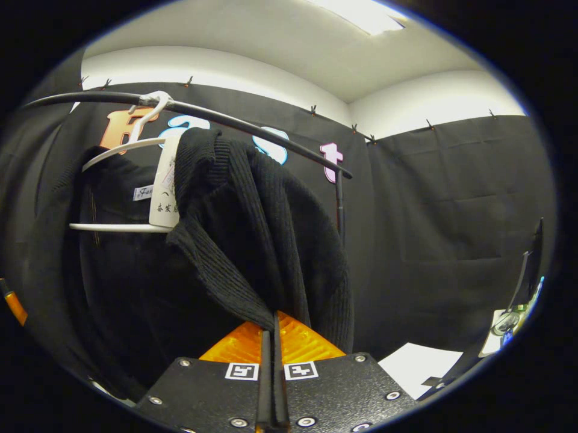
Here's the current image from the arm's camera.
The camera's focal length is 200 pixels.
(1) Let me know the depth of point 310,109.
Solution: 1164 millimetres
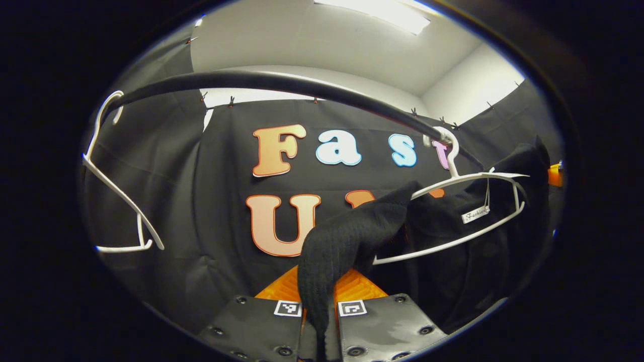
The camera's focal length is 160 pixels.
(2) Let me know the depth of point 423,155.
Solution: 828 millimetres
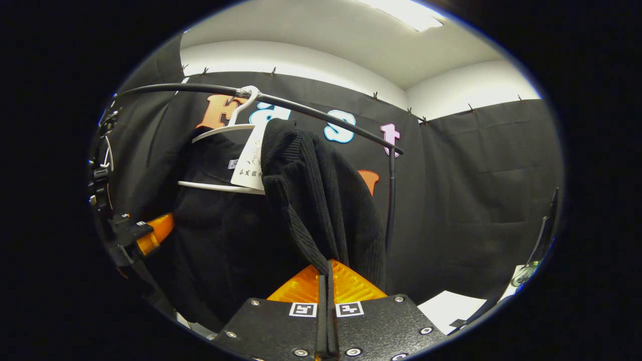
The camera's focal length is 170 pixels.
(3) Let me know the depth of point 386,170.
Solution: 998 millimetres
